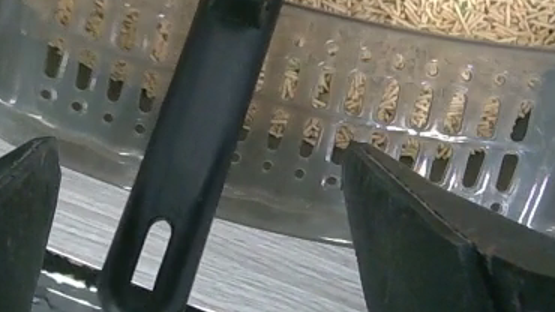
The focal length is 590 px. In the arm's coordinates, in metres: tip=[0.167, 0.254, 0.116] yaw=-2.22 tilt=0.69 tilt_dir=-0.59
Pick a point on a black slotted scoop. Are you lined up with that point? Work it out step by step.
Black slotted scoop: at (183, 170)
Spot straight below the gripper: (199, 153)
Offset right in the image ~ -0.004 m
Offset up in the image ~ -0.003 m
Image right, in the arm's axes = (cos(yaw), sin(yaw)) = (cos(-2.22), sin(-2.22)) = (-0.605, -0.797)
Image up, in the arm's axes = (-sin(yaw), cos(yaw)) = (0.797, -0.605)
Move = offset right * image right + offset up * image up = -0.004 * (-0.605, -0.797) + (-0.003) * (0.797, -0.605) = (0.000, 0.005) m
Target = tip + move = (0.167, 0.254) + (0.000, 0.005) = (0.167, 0.259) m
Distance to move = sqrt(0.000**2 + 0.005**2) = 0.005 m
Lined up (within 0.02 m)? 0.005 < 0.02, so yes
